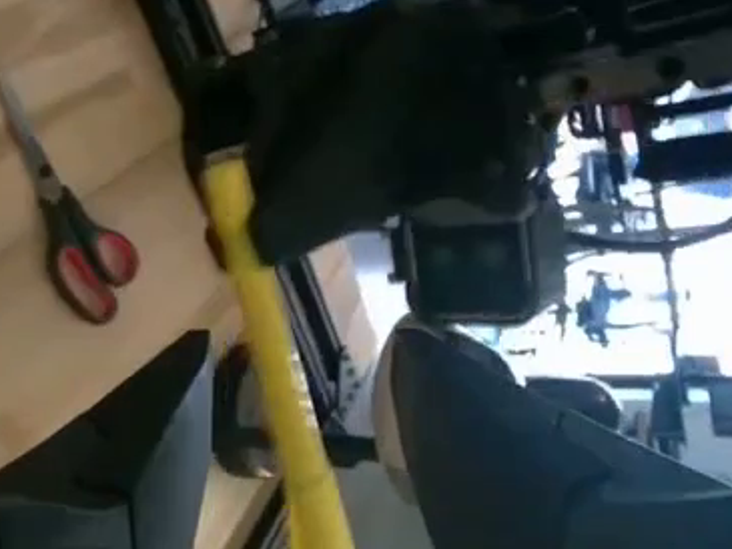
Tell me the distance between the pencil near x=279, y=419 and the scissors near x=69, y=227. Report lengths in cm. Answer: Between the pencil near x=279, y=419 and the scissors near x=69, y=227, the distance is 34.6 cm.
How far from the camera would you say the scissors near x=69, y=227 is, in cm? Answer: Measured from the camera, the scissors near x=69, y=227 are 43.0 cm away.
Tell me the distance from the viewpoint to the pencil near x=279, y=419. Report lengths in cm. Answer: The camera sees the pencil near x=279, y=419 at a depth of 14.8 cm.
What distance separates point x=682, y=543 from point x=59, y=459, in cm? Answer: The segment joining point x=682, y=543 and point x=59, y=459 has a length of 5.3 cm.
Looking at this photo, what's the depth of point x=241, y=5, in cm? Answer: Along the camera's viewing axis, point x=241, y=5 is 64.5 cm out.
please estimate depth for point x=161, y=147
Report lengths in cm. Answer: Looking through the camera, point x=161, y=147 is about 53.5 cm away.
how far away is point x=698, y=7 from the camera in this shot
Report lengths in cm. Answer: Judging by eye, point x=698, y=7 is 16.9 cm from the camera.
